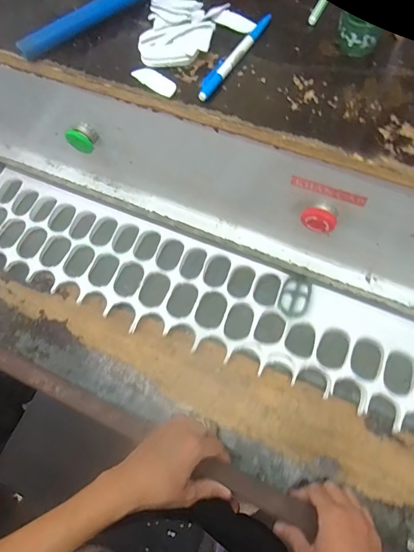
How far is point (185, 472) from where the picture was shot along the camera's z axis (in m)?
0.418

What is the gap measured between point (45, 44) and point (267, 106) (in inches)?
9.59

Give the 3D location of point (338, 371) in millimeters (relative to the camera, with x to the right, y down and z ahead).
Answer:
(179, 130, 507)

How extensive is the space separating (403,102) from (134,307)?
43.7 centimetres

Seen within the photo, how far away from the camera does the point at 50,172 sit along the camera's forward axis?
2.087ft

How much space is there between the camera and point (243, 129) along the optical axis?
0.355 metres

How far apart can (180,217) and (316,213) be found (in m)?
0.236

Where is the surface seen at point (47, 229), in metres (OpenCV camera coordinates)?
(-0.279, -0.081, 0.654)

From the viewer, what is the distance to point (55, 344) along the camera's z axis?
0.599 meters

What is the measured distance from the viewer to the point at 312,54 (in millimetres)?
381

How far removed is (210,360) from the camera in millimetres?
565

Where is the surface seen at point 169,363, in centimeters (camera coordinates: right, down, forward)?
(-5.7, 13.3, 57.0)

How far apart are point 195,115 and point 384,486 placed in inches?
19.96

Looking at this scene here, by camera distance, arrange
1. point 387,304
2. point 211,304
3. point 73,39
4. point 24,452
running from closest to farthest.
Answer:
1. point 73,39
2. point 387,304
3. point 211,304
4. point 24,452

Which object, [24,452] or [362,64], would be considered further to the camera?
[24,452]

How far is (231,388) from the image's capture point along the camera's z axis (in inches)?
21.52

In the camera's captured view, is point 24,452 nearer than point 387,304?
No

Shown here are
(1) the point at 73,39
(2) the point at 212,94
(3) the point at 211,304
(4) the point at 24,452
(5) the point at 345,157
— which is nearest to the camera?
(5) the point at 345,157

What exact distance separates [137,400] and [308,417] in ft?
0.813

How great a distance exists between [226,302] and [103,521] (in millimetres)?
315

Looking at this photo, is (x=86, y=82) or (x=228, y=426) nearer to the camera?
(x=86, y=82)

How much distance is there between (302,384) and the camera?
21.07 inches

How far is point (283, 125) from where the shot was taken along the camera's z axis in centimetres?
34.5
